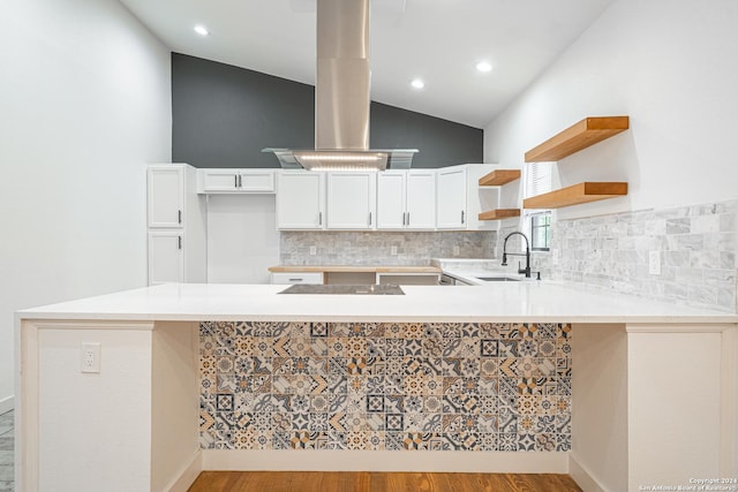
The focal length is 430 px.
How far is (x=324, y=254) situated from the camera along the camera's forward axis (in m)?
5.50

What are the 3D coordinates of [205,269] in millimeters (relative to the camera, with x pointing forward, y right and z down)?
(5441, -2042, 289)

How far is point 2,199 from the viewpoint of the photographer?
3.02 metres

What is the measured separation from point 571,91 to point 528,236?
1.37 metres

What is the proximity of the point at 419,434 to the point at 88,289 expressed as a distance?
131 inches

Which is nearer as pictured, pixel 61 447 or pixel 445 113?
pixel 61 447

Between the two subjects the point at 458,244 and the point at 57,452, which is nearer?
the point at 57,452

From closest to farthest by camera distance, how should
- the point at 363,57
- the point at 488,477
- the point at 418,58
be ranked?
the point at 488,477, the point at 363,57, the point at 418,58

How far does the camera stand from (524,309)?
5.74ft

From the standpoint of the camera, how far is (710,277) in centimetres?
170

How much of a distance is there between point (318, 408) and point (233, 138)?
4183 mm

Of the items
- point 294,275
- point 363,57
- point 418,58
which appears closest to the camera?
point 363,57

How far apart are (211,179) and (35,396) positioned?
12.3ft

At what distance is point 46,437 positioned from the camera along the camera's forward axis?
1669mm

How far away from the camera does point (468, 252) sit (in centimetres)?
548

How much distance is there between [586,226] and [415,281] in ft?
8.03

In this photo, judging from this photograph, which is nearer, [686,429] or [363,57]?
[686,429]

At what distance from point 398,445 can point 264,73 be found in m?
4.79

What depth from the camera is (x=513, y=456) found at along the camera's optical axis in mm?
2178

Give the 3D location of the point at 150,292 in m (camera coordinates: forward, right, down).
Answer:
(2.28, -1.14, 0.24)

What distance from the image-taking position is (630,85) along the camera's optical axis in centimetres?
230

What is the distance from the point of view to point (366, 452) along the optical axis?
219 centimetres

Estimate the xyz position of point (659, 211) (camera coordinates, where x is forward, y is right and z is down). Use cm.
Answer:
(204, 136, -16)
